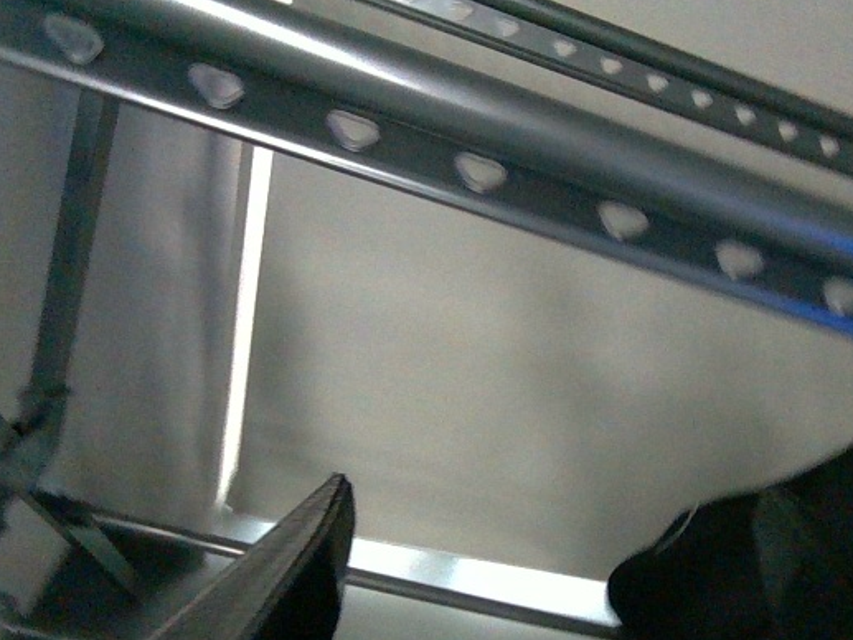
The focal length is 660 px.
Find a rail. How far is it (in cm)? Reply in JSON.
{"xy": [490, 175], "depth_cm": 27.5}
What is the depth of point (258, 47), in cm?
24.5
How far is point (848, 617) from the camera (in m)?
0.078
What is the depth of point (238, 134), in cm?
26.4
